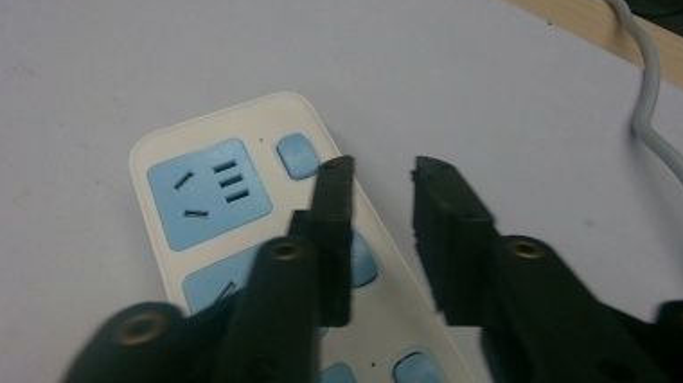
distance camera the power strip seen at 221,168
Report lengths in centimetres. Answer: Roughly 13.7 centimeters
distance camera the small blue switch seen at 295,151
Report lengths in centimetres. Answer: Roughly 14.2 centimeters
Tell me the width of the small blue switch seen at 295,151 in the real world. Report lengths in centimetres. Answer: Roughly 1.1 centimeters
